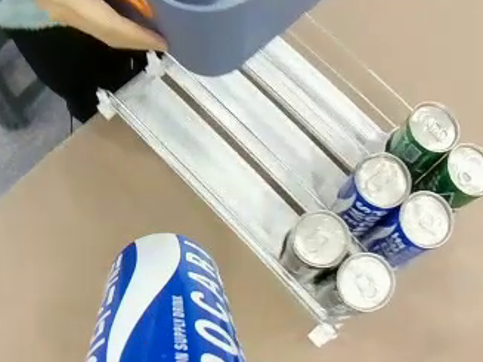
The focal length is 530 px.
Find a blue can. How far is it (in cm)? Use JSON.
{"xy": [375, 189], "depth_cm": 44.3}
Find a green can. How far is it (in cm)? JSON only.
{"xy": [427, 135], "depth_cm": 45.0}
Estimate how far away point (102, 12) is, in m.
0.35
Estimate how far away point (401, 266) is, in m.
0.51
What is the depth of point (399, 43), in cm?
62.7
